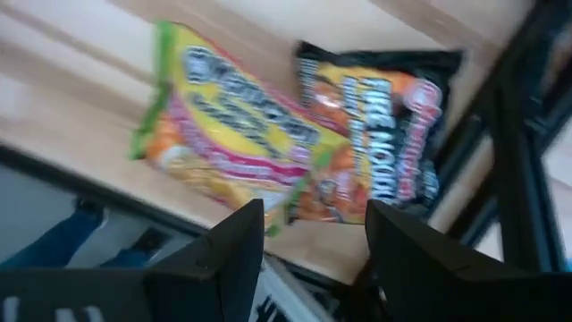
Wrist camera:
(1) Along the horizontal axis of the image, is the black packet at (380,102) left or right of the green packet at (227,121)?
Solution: Right
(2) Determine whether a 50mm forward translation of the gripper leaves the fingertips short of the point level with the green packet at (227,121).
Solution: Yes
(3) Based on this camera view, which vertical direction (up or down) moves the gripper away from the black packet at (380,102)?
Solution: Down
